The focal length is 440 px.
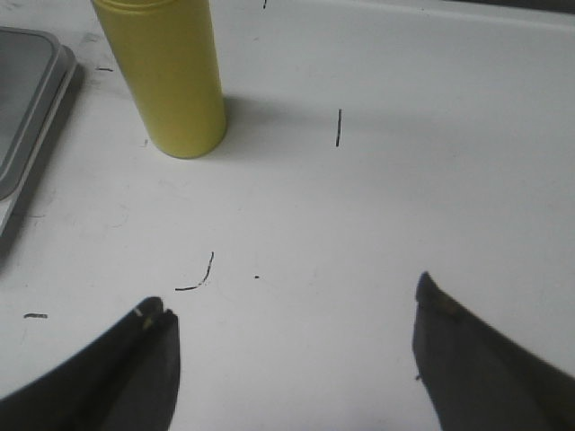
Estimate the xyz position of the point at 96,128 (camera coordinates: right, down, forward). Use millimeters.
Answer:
(-152, -62, 360)

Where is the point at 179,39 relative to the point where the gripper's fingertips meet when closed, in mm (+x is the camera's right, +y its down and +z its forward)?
(-61, -123, 129)

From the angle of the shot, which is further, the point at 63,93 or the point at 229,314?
the point at 63,93

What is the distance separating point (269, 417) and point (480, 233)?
7.79 inches

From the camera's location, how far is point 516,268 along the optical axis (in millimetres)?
319

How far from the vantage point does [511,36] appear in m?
0.42

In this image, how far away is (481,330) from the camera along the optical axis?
89 millimetres

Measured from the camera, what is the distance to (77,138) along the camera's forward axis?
0.35m

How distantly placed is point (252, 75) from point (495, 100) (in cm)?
21.3

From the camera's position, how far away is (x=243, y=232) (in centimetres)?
32.6

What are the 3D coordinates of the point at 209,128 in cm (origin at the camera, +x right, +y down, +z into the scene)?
(-5.6, -5.7, 33.1)

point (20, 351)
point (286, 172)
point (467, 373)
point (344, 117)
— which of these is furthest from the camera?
point (344, 117)

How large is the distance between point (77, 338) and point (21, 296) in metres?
0.05

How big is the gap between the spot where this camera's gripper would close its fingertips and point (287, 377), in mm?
184

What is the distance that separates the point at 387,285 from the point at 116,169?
0.730 ft

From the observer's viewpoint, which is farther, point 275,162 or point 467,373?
point 275,162

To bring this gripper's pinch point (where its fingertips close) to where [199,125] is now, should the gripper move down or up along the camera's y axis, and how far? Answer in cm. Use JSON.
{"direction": "up", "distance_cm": 9.0}

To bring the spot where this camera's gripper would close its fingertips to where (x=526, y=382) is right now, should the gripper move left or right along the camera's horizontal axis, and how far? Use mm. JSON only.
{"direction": "right", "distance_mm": 36}

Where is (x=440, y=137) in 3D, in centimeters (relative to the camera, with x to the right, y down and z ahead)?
(12.9, -5.6, 36.8)

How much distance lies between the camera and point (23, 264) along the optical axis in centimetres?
30.9

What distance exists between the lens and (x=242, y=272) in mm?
313

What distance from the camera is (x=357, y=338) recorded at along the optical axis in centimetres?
29.5

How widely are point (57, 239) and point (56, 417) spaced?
0.28 m

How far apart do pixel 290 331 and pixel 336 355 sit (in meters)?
0.03

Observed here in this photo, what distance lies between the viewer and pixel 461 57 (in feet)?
1.34

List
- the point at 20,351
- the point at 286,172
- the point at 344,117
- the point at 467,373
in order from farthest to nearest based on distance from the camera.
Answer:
the point at 344,117
the point at 286,172
the point at 20,351
the point at 467,373
